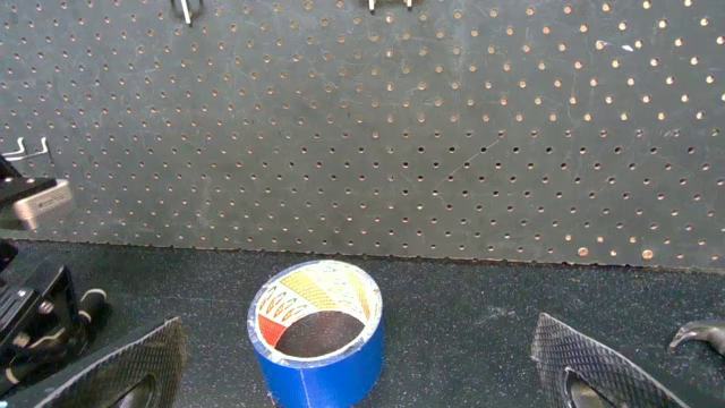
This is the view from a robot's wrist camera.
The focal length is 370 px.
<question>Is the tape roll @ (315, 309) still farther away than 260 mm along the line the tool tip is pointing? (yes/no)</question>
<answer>No</answer>
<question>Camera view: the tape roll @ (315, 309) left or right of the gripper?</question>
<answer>left</answer>
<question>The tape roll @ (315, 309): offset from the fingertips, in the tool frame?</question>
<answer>Left: 38 mm / down: 134 mm / forward: 143 mm</answer>
